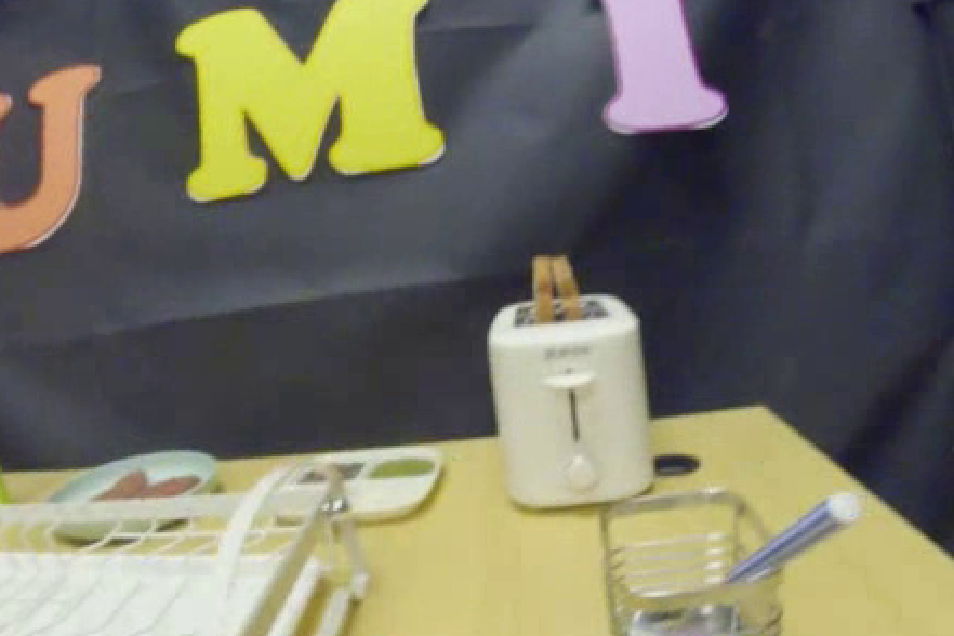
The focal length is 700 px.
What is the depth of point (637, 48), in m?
0.797
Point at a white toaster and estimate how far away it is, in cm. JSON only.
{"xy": [572, 399], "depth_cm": 53.0}
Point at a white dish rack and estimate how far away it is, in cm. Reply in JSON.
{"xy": [81, 615], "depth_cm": 37.4}
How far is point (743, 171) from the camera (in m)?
0.849
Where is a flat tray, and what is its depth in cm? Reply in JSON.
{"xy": [383, 481], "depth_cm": 63.8}
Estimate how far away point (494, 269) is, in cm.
83.8
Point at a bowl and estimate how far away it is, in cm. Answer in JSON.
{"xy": [139, 481], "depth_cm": 64.9}
